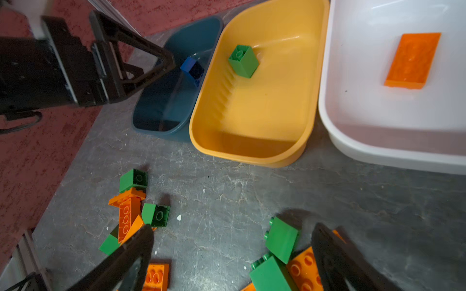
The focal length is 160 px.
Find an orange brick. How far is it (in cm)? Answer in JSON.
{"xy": [408, 74], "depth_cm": 18.1}
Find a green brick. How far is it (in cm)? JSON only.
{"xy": [243, 61], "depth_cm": 27.2}
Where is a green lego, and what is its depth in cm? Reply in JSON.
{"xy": [280, 238], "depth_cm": 17.1}
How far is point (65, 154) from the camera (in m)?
0.563
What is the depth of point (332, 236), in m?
0.077
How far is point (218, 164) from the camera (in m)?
0.272
